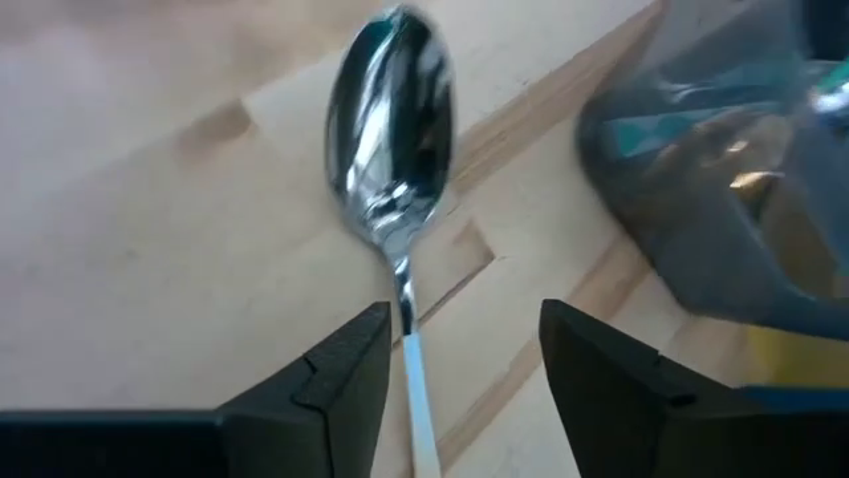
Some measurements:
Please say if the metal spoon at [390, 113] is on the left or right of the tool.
To center on the metal spoon at [390, 113], the arm must translate left.
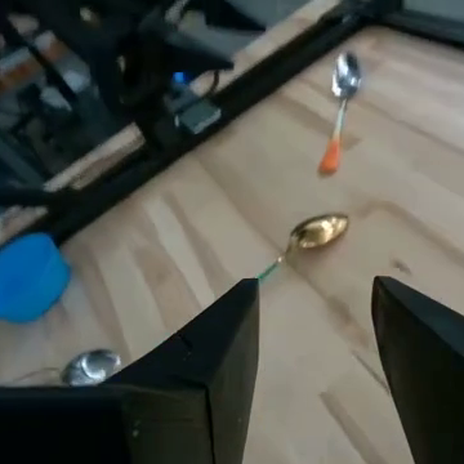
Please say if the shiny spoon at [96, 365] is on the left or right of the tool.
To center on the shiny spoon at [96, 365], the arm must translate left.
